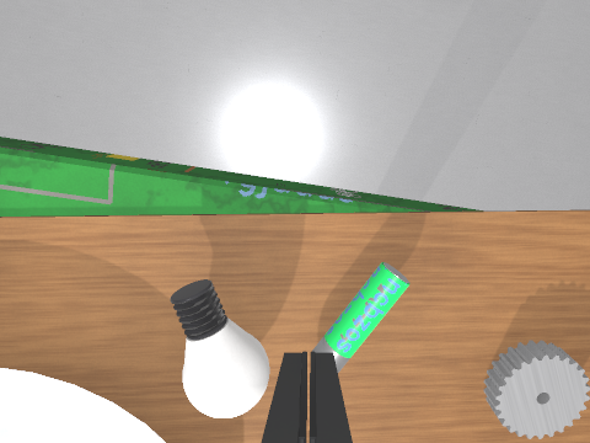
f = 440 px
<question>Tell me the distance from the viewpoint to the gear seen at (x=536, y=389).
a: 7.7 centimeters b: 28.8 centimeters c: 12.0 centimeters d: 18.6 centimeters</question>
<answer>d</answer>
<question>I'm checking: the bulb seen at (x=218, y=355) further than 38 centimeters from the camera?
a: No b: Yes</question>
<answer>a</answer>
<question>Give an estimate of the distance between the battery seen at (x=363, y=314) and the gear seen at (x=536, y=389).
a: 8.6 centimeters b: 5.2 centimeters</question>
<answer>a</answer>
